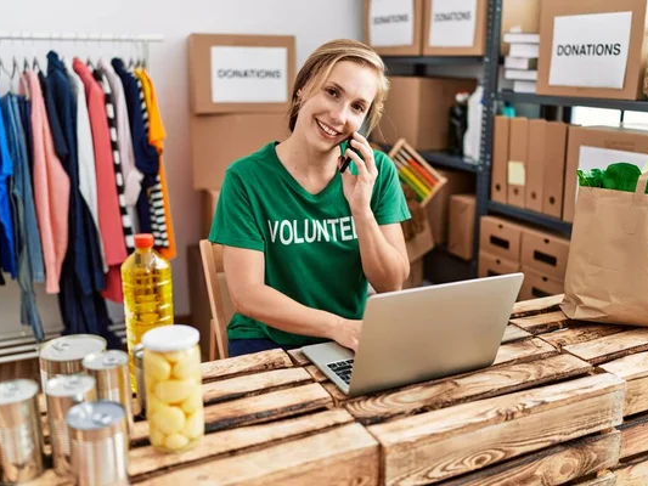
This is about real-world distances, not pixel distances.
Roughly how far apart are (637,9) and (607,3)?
146mm

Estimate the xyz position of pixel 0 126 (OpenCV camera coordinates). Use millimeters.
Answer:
(-1301, -467, 2767)

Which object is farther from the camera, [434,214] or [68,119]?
[434,214]

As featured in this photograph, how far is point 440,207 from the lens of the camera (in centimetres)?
342

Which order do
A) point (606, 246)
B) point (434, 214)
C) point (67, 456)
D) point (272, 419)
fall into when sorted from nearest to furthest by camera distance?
point (67, 456)
point (272, 419)
point (606, 246)
point (434, 214)

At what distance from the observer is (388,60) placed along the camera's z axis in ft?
13.1

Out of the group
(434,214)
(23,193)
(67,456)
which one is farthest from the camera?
(434,214)

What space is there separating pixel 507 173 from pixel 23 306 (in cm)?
221

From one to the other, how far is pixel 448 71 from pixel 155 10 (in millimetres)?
1623

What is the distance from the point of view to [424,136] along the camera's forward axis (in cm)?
350

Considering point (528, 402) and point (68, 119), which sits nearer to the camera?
point (528, 402)

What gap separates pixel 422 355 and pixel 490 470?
8.6 inches

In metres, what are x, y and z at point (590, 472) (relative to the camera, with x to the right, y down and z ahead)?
(0.48, 0.41, 1.22)

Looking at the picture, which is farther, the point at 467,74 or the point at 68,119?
the point at 467,74

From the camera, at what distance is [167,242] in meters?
3.12

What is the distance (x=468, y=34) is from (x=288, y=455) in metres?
2.52

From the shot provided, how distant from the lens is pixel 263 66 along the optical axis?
3419 millimetres

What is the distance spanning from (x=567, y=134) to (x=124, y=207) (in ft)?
6.19

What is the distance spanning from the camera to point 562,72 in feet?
8.42

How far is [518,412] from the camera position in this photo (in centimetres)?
112

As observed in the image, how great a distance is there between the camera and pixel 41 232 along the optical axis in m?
2.91

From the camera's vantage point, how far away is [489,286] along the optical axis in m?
1.13

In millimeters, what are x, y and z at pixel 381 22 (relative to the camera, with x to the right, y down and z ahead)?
(313, -1208, 3714)
